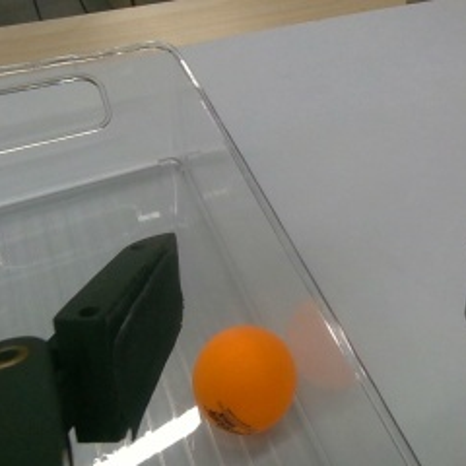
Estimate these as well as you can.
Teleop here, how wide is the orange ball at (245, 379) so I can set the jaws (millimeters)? The orange ball at (245, 379): about 39 millimeters.
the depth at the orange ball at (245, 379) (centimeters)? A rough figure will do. Somewhere near 15 centimeters.
